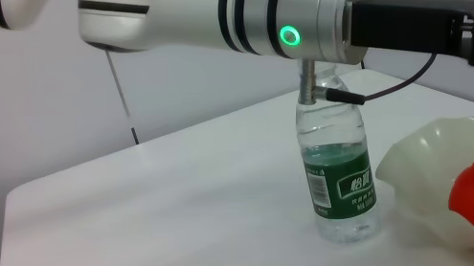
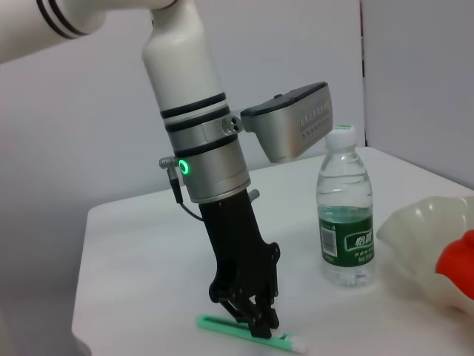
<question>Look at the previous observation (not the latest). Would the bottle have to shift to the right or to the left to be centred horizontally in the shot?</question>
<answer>Left.</answer>
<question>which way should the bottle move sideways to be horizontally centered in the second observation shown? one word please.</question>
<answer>Left.</answer>
